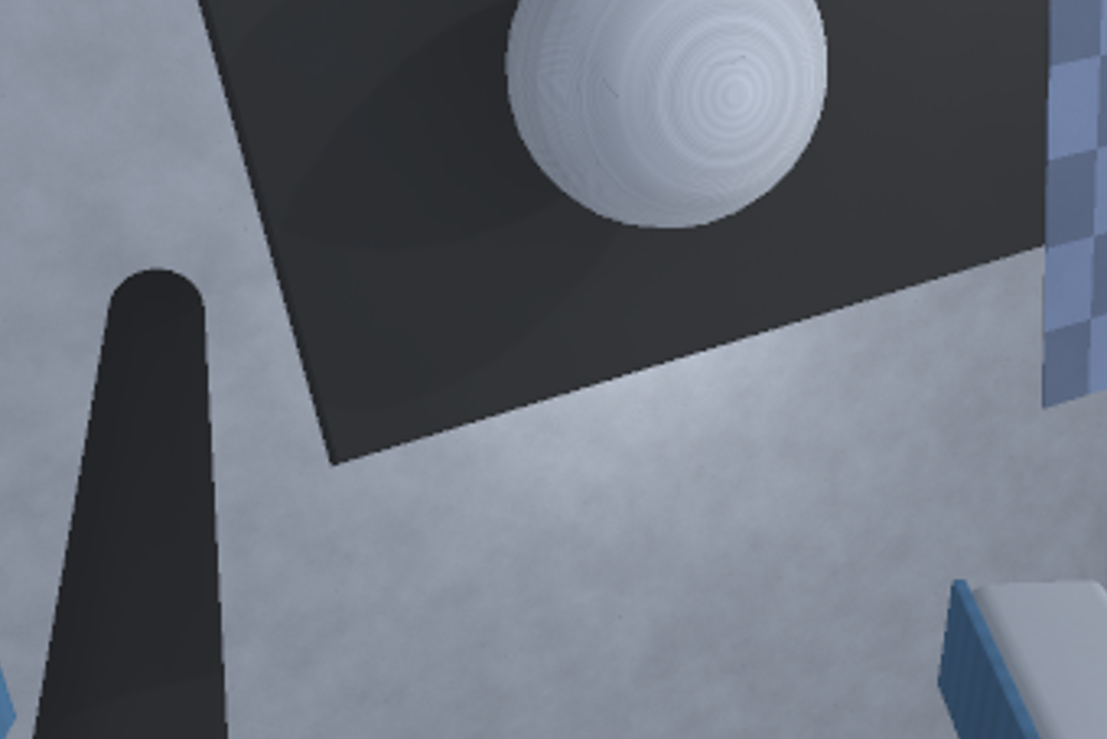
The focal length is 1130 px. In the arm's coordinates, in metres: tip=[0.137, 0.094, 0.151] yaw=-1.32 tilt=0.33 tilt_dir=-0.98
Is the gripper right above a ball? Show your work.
Ball: at (665, 66)
Where the gripper would land: (297, 185)
Offset right in the picture ≈ 0.063 m
Offset up in the picture ≈ 0.030 m
Picture right, in the arm's axes = (cos(yaw), sin(yaw)) = (cos(-1.32), sin(-1.32)) = (0.248, -0.969)
Picture up, in the arm's axes = (-sin(yaw), cos(yaw)) = (0.969, 0.248)
Move = offset right × picture right + offset up × picture up = 0.063 × (0.248, -0.969) + 0.030 × (0.969, 0.248) = (0.045, -0.054) m
New position = tip + move = (0.137, 0.094) + (0.045, -0.054) = (0.182, 0.040) m
Distance to move = √(0.045² + (-0.054)²) = 0.070 m
Lined up (within 0.02 m)? 0.070 ≥ 0.02, so no
